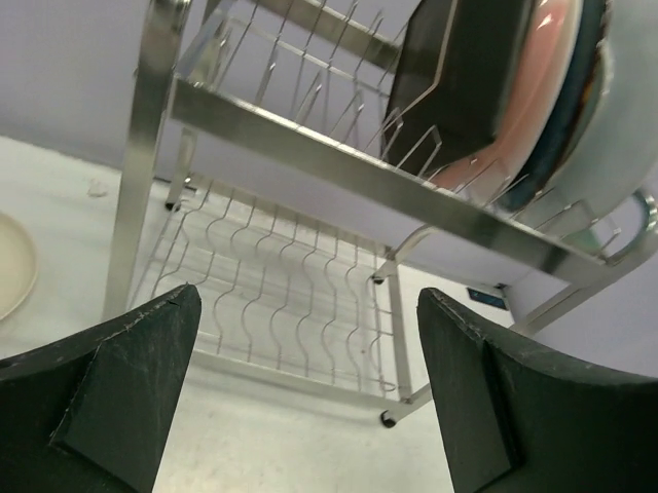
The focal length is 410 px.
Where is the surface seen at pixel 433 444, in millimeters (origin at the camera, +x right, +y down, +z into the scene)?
(162, 281, 580)

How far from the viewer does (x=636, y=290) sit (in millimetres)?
697

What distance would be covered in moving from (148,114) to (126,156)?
40mm

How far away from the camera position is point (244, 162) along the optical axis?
669mm

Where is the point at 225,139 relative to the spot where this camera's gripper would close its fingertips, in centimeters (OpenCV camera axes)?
(-5.4, -8.6, 10.3)

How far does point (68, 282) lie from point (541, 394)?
0.55 m

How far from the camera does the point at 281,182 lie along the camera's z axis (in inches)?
27.62

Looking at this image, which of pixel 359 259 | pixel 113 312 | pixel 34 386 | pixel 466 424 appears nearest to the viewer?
pixel 34 386

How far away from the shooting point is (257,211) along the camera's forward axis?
0.72 meters

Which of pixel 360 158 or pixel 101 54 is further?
pixel 101 54

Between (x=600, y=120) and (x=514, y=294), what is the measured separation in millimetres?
712

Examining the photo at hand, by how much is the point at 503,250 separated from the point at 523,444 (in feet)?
0.86

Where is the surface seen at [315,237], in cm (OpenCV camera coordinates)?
(-1.1, -2.3, 74.0)

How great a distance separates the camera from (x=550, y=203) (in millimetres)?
340

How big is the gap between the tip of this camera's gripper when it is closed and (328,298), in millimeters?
518

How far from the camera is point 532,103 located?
250 millimetres

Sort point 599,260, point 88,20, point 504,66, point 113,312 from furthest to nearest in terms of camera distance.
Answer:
point 88,20 → point 113,312 → point 599,260 → point 504,66

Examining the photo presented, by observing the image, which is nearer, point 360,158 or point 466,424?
point 466,424

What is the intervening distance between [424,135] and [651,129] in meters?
0.15

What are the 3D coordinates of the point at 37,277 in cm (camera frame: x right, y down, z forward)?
(-34.2, 3.3, 48.2)

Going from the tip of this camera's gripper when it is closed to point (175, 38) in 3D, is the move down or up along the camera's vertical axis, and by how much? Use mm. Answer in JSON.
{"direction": "up", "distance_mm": 131}

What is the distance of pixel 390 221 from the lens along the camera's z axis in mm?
782

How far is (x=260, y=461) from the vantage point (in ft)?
1.52

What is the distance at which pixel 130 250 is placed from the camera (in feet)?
1.11

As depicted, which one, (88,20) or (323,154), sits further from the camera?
(88,20)

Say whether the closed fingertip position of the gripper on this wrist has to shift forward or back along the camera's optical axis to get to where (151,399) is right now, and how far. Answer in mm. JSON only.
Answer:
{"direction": "back", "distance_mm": 40}

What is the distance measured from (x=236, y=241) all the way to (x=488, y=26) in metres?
0.49
